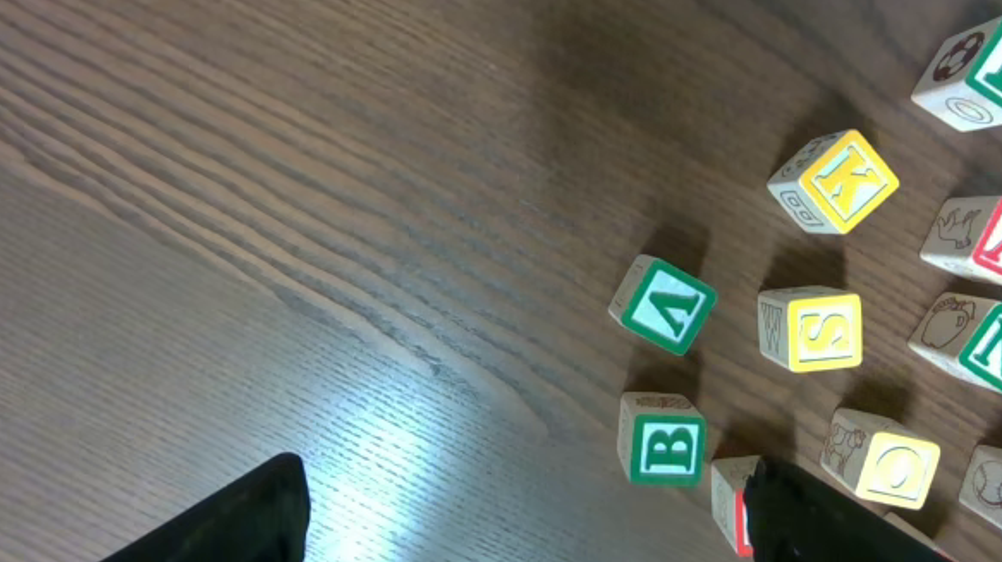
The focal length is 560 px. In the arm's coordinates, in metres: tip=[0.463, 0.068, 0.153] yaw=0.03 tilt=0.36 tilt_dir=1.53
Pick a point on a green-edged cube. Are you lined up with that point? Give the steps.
Green-edged cube: at (662, 305)
Spot straight below the gripper: (510, 330)
Error right in the picture ~ 0.060 m
Error up in the picture ~ 0.016 m
Picture right, in the arm's axes = (cos(yaw), sin(yaw)) = (cos(0.03), sin(0.03)) = (1.000, 0.030)
Picture up, in the arm's axes = (-sin(yaw), cos(yaw)) = (-0.030, 1.000)
Move = error right * picture right + error up * picture up = 0.060 * (1.000, 0.030) + 0.016 * (-0.030, 1.000) = (0.060, 0.018) m
Target = tip + move = (0.463, 0.068) + (0.060, 0.018) = (0.523, 0.086) m
Length of the move = sqrt(0.060**2 + 0.018**2) = 0.063 m
Lined up (within 0.02 m)? 0.063 >= 0.02, so no
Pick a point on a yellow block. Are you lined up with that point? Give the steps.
Yellow block: at (903, 458)
Spot straight below the gripper: (510, 330)
Error right in the picture ~ 0.164 m
Error up in the picture ~ -0.048 m
Picture right, in the arm's axes = (cos(yaw), sin(yaw)) = (cos(0.03), sin(0.03)) = (1.000, 0.030)
Picture up, in the arm's axes = (-sin(yaw), cos(yaw)) = (-0.030, 1.000)
Move = error right * picture right + error up * picture up = 0.164 * (1.000, 0.030) + (-0.048) * (-0.030, 1.000) = (0.165, -0.043) m
Target = tip + move = (0.463, 0.068) + (0.165, -0.043) = (0.628, 0.025) m
Length of the move = sqrt(0.165**2 + (-0.043)**2) = 0.171 m
Lined up (within 0.02 m)? 0.171 >= 0.02, so no
